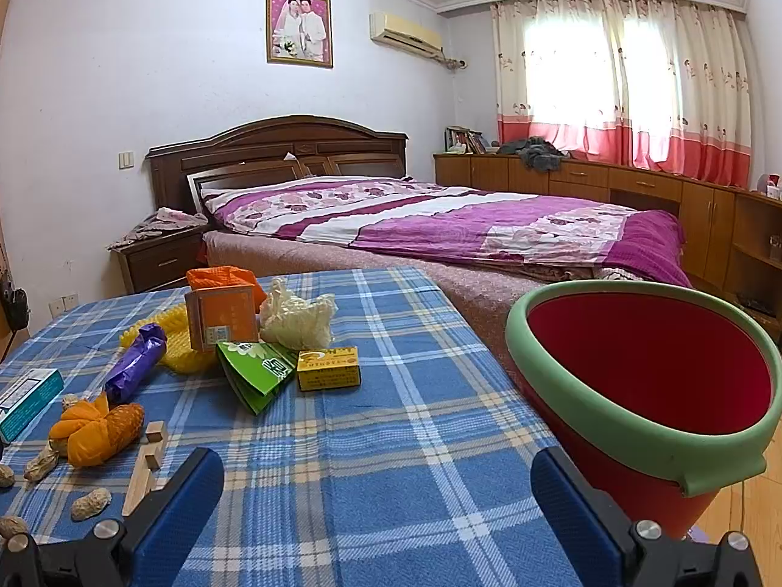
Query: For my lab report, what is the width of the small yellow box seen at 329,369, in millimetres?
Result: 27 millimetres
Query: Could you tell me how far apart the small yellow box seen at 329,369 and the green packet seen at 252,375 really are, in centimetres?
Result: 5.0 centimetres
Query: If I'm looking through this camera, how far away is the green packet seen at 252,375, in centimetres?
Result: 22.2 centimetres
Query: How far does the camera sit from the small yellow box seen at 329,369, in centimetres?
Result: 24.0 centimetres
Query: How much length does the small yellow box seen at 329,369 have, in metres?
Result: 0.041 metres
